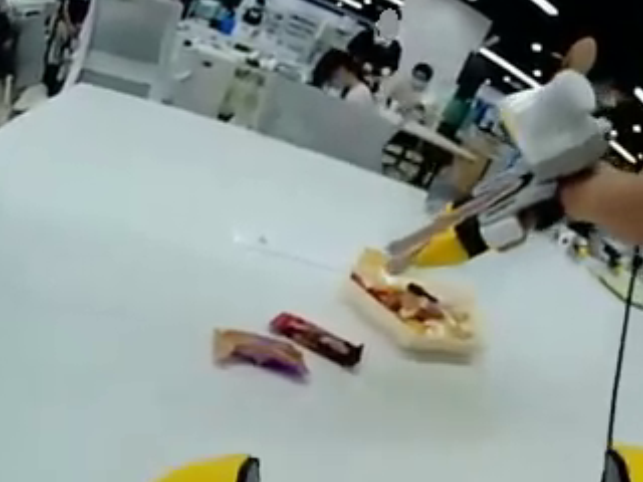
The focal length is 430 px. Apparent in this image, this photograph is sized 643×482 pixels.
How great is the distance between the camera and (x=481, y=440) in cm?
36.5

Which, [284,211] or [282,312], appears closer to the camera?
[282,312]

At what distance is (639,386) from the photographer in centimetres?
59.4

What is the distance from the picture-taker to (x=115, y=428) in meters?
0.252

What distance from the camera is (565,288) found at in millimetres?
961

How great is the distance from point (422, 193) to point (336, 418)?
0.985 m

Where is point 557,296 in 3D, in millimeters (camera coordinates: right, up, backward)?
(541, -128, -873)

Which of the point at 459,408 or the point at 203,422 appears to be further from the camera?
the point at 459,408

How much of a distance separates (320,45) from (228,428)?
601.0cm

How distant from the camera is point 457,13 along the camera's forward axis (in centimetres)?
495.0

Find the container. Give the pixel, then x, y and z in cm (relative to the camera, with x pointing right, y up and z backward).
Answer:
[414, 312], at (11.5, -8.9, -51.7)

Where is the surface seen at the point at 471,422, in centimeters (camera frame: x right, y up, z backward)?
(14.6, -18.6, -38.7)

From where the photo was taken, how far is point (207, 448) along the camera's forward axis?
27.0 cm

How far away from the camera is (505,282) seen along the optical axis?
0.821 metres

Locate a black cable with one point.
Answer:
[617,376]

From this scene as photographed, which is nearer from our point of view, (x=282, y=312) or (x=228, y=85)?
(x=282, y=312)

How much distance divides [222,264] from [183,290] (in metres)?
0.078

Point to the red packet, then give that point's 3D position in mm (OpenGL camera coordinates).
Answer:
(318, 340), at (-5, -97, -412)

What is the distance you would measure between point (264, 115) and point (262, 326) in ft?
2.948

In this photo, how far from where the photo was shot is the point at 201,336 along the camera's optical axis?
37.3 centimetres
